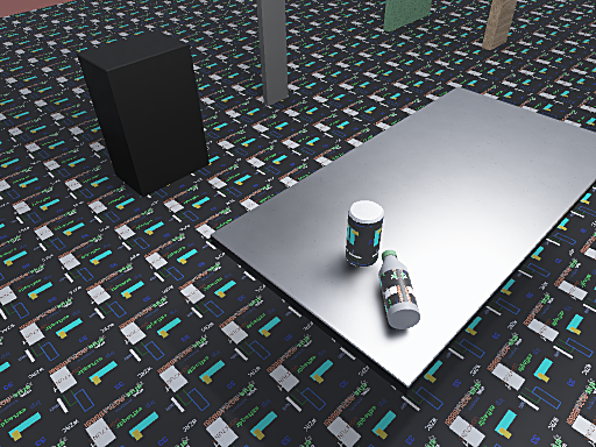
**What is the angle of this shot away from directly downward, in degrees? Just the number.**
49

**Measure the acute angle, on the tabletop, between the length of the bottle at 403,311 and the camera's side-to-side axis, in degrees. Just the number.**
88

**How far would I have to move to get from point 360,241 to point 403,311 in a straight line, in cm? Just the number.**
16.2

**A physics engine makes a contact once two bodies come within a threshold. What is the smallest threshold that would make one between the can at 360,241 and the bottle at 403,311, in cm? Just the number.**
0.9

